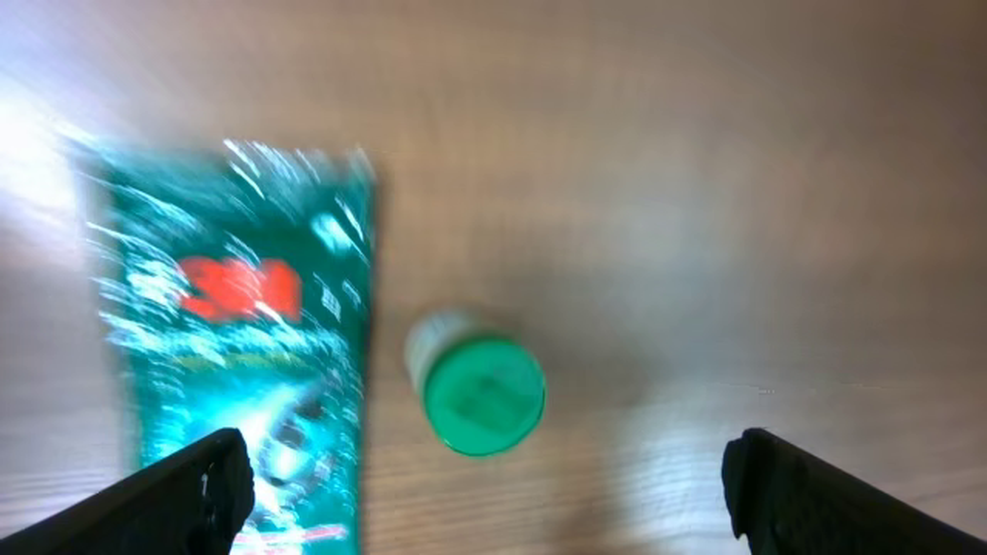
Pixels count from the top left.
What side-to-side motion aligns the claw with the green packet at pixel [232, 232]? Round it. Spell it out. left: sixteen centimetres
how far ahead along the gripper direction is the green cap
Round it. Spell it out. fifteen centimetres
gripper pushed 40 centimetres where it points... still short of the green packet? no
